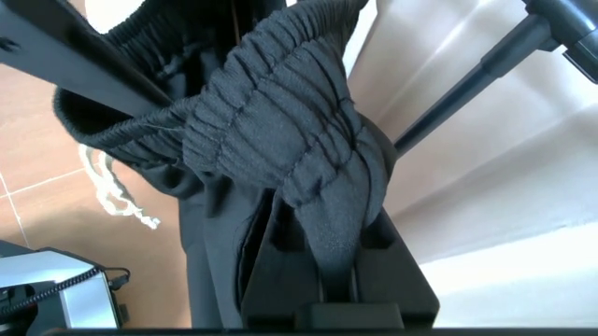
Query: Estimate, in the real 3D scene, the distance from pixel (32, 222) to pixel (494, 177). Tell me briefly.
Result: A string stretched from pixel (32, 222) to pixel (494, 177) would measure 1.439 m.
Query: Is pixel (505, 52) less than 0.1 m out from the lens? Reply YES or NO.
Result: NO.
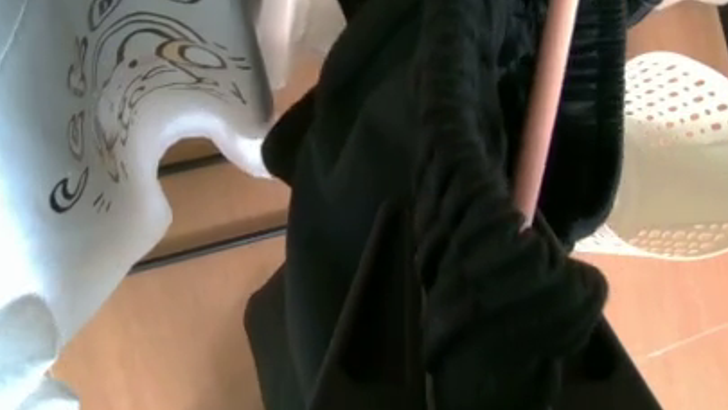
Query: Estimate, in the real 3D scene, the distance from pixel (79, 139) to pixel (676, 18). Tell me briefly.
Result: A string stretched from pixel (79, 139) to pixel (676, 18) would measure 1.514 m.
Query: Is pixel (79, 139) less than 0.6 m out from the lens? Reply YES or NO.
Result: YES.
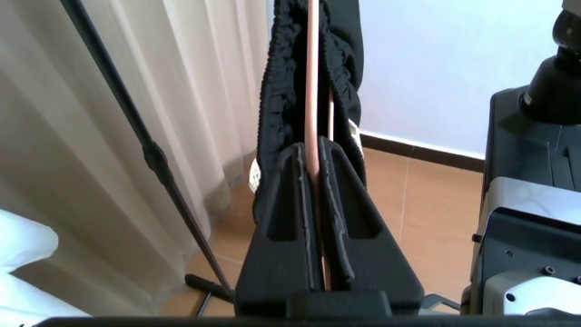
Query: Estimate, in the real 3D scene, the distance from pixel (299, 161) to pixel (221, 28). Tell me briefly.
Result: A string stretched from pixel (299, 161) to pixel (221, 28) would measure 0.975 m.
Query: Is pixel (182, 134) less than 2 m out from the lens? Reply YES or NO.
Result: YES.
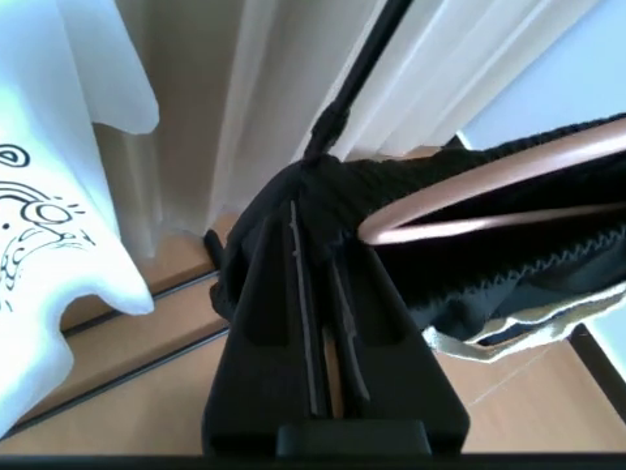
Query: Estimate, in the real 3D scene, the distance from pixel (517, 73) to pixel (497, 387). Tell me briefly.
Result: A string stretched from pixel (517, 73) to pixel (497, 387) would measure 0.965 m.
Query: Is pixel (337, 45) less than 0.5 m out from the lens? Reply YES or NO.
Result: NO.
